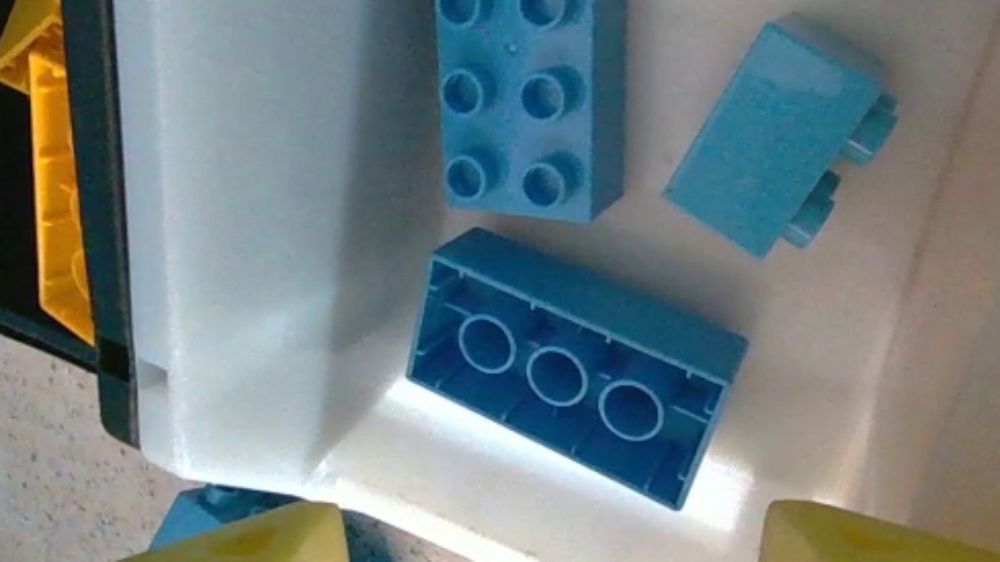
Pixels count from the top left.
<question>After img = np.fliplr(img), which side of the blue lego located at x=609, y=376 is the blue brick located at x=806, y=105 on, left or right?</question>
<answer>Left.</answer>
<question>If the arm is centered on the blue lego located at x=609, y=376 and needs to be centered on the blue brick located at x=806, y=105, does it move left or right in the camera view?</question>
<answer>Right.</answer>
